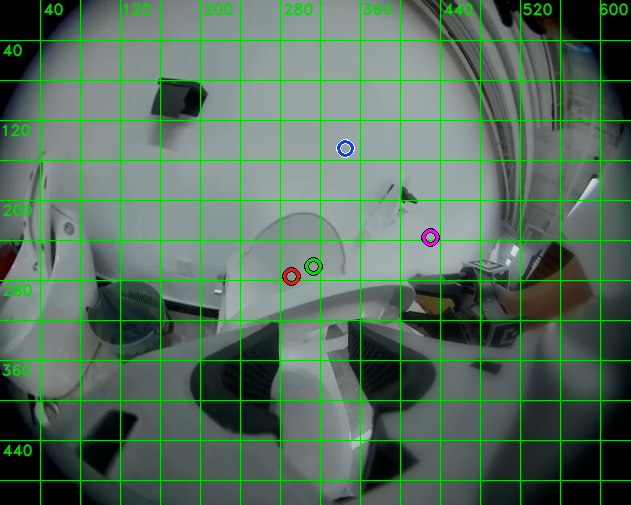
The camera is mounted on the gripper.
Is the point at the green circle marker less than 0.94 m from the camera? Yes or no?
Yes
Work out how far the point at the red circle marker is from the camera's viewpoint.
0.42 m
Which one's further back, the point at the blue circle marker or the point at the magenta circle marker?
The point at the magenta circle marker
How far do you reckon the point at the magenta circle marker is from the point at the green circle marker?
1.21 m
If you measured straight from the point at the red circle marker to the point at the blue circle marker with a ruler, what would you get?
0.61 m
